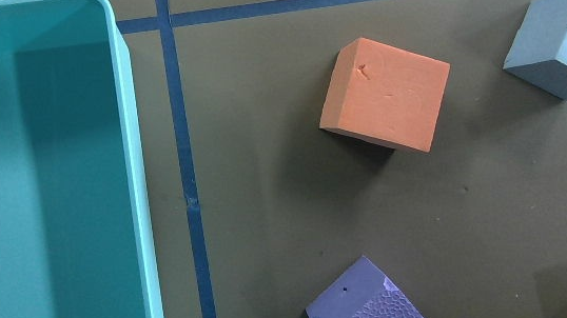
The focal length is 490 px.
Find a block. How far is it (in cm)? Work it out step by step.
Pixel: (386, 88)
Edges: (331, 80), (438, 109)
Span in pixels = sqrt((438 - 331)^2 + (109 - 80)^2) = 111 px
Real span: about 7.5 cm
Distance = focal length * real span / span in pixels = 490 * 7.5 / 111 = 33.1 cm
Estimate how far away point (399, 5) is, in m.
0.380
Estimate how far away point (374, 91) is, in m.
0.315
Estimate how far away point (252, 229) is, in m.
0.363
